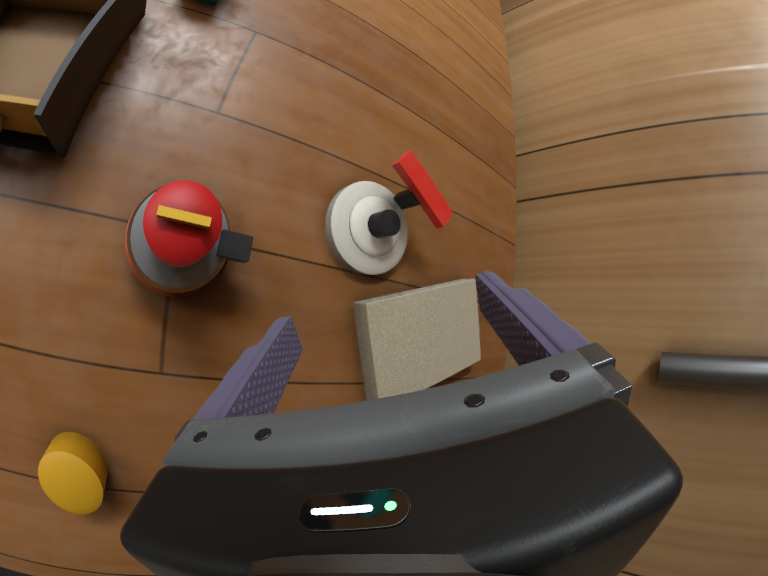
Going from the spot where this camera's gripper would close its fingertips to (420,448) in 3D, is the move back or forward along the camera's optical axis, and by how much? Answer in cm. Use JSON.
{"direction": "back", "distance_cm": 13.0}

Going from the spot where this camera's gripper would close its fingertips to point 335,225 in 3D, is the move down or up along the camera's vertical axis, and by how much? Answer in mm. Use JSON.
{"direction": "up", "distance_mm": 87}

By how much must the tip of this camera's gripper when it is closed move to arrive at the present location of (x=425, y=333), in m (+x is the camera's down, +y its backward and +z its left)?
(0.047, -0.248, -0.056)

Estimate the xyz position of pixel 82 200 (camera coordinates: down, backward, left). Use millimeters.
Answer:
(-83, -199, 286)

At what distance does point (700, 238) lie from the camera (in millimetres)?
395

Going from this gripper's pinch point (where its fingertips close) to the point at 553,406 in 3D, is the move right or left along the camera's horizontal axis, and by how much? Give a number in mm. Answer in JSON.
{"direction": "right", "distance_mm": 33}

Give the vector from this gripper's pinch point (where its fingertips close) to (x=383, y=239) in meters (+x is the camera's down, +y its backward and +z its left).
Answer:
(-0.075, -0.208, 0.001)

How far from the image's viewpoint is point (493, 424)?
5.6cm

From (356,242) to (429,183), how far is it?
0.382 feet

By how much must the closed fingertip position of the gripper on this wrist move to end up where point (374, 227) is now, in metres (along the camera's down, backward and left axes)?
(-0.086, -0.184, 0.012)

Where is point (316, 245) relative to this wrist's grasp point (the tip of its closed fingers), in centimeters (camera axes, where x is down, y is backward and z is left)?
(-6.5, -17.9, 7.9)

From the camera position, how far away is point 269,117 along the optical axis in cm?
32.0

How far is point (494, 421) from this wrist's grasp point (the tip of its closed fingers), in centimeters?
13.0

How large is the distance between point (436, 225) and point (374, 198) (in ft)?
0.281

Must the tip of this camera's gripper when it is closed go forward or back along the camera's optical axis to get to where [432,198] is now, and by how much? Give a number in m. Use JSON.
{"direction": "forward", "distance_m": 0.195}

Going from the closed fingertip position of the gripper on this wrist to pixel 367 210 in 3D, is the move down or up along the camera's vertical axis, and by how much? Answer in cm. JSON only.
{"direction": "up", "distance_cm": 10.9}

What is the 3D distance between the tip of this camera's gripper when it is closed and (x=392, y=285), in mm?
251

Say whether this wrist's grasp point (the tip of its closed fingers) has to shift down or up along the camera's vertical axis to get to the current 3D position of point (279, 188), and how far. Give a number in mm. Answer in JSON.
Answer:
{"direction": "up", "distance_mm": 127}

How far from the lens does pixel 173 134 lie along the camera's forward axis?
25.4cm

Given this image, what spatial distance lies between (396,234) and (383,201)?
4.6cm
